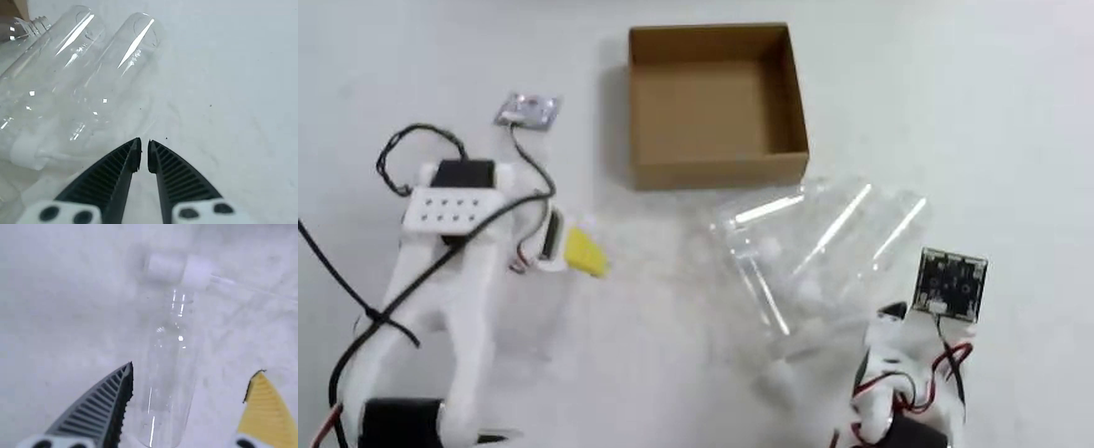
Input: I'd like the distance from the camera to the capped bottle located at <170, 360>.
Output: around 6.8in
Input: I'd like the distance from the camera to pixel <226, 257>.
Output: around 5.9in
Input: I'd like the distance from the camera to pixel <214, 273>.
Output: around 6.0in
